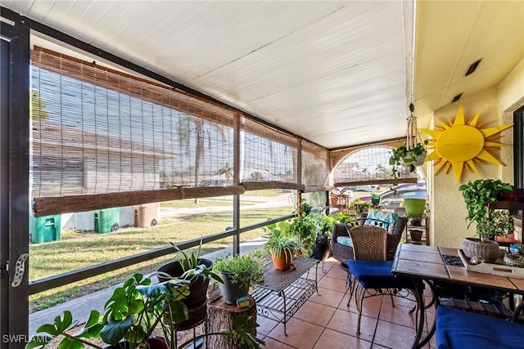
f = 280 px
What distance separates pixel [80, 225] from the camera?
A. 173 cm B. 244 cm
A
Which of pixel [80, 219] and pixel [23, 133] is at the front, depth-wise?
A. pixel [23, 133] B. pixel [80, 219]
A
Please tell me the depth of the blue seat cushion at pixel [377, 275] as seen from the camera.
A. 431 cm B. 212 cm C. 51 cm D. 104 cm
B
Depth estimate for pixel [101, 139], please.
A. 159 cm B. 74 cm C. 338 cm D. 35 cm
A
